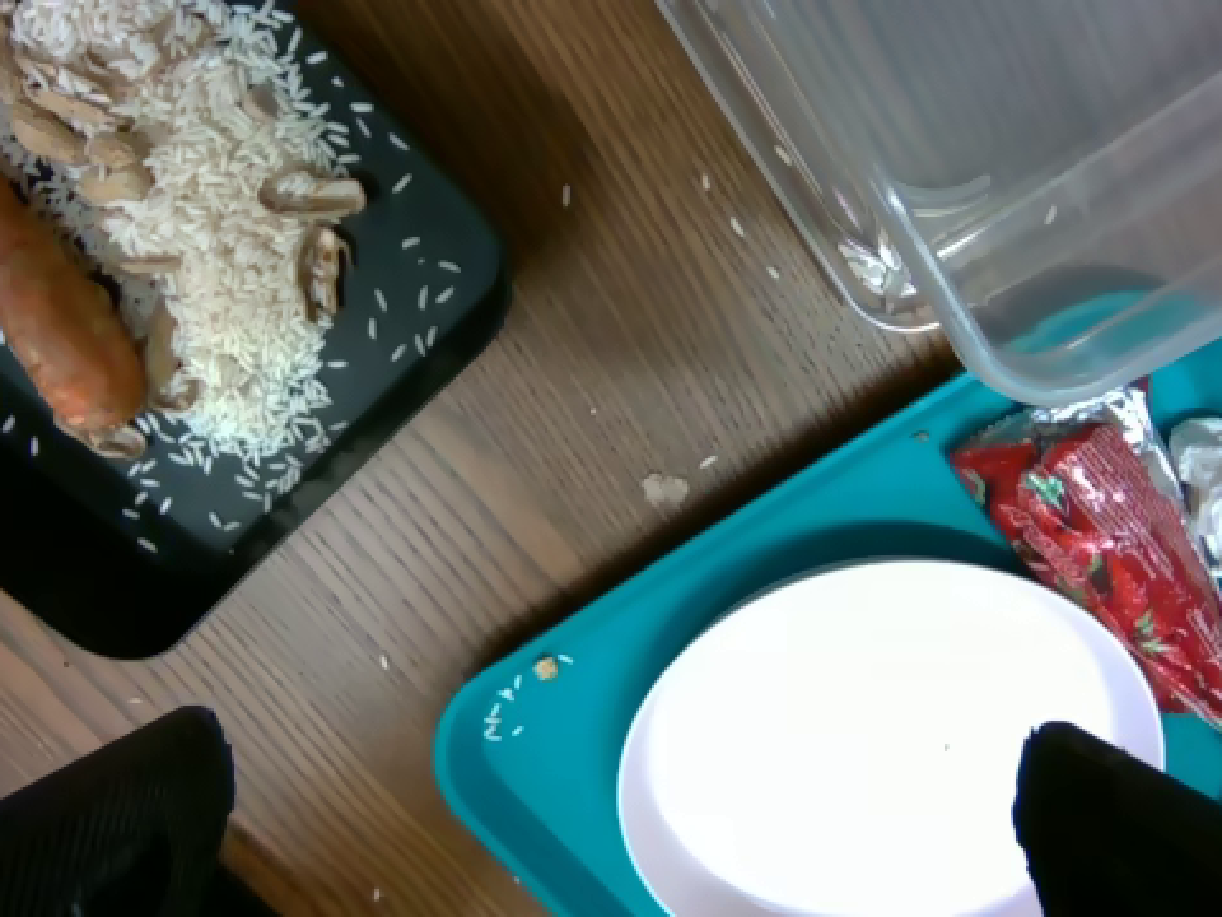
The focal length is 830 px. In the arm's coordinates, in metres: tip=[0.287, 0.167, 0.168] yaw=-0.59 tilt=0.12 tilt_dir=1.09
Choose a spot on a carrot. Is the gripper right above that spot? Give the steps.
Carrot: pixel (49, 306)
Where the gripper would land: (631, 380)
Gap right in the image ~ -0.159 m
Gap up in the image ~ 0.026 m
Image right, in the arm's axes = (cos(yaw), sin(yaw)) = (cos(-0.59), sin(-0.59)) = (0.831, -0.556)
Image up, in the arm's axes = (-sin(yaw), cos(yaw)) = (0.556, 0.831)
Move = gap right * image right + gap up * image up = -0.159 * (0.831, -0.556) + 0.026 * (0.556, 0.831) = (-0.118, 0.110) m
Goal = tip + move = (0.287, 0.167) + (-0.118, 0.110) = (0.169, 0.277) m
Length of the move = sqrt((-0.118)**2 + 0.110**2) = 0.161 m
Lined up (within 0.02 m)? 0.161 >= 0.02, so no
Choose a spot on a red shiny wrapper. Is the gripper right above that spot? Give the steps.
Red shiny wrapper: pixel (1067, 492)
Where the gripper would land: (631, 380)
Gap right in the image ~ 0.128 m
Gap up in the image ~ -0.024 m
Image right, in the arm's axes = (cos(yaw), sin(yaw)) = (cos(-0.59), sin(-0.59)) = (0.831, -0.556)
Image up, in the arm's axes = (-sin(yaw), cos(yaw)) = (0.556, 0.831)
Move = gap right * image right + gap up * image up = 0.128 * (0.831, -0.556) + (-0.024) * (0.556, 0.831) = (0.093, -0.091) m
Goal = tip + move = (0.287, 0.167) + (0.093, -0.091) = (0.380, 0.076) m
Length of the move = sqrt(0.093**2 + (-0.091)**2) = 0.130 m
Lined up (within 0.02 m)? 0.130 >= 0.02, so no
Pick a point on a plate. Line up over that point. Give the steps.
Plate: pixel (818, 767)
Where the gripper would land: (631, 380)
Gap right in the image ~ 0.071 m
Gap up in the image ~ -0.144 m
Image right, in the arm's axes = (cos(yaw), sin(yaw)) = (cos(-0.59), sin(-0.59)) = (0.831, -0.556)
Image up, in the arm's axes = (-sin(yaw), cos(yaw)) = (0.556, 0.831)
Move = gap right * image right + gap up * image up = 0.071 * (0.831, -0.556) + (-0.144) * (0.556, 0.831) = (-0.021, -0.159) m
Goal = tip + move = (0.287, 0.167) + (-0.021, -0.159) = (0.266, 0.008) m
Length of the move = sqrt((-0.021)**2 + (-0.159)**2) = 0.160 m
Lined up before moving (within 0.02 m)? 0.160 >= 0.02, so no
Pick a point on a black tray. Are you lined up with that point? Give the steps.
Black tray: pixel (21, 510)
Where the gripper would land: (631, 380)
Gap right in the image ~ -0.198 m
Gap up in the image ~ -0.044 m
Image right, in the arm's axes = (cos(yaw), sin(yaw)) = (cos(-0.59), sin(-0.59)) = (0.831, -0.556)
Image up, in the arm's axes = (-sin(yaw), cos(yaw)) = (0.556, 0.831)
Move = gap right * image right + gap up * image up = -0.198 * (0.831, -0.556) + (-0.044) * (0.556, 0.831) = (-0.189, 0.074) m
Goal = tip + move = (0.287, 0.167) + (-0.189, 0.074) = (0.098, 0.241) m
Length of the move = sqrt((-0.189)**2 + 0.074**2) = 0.203 m
Lined up (within 0.02 m)? 0.203 >= 0.02, so no
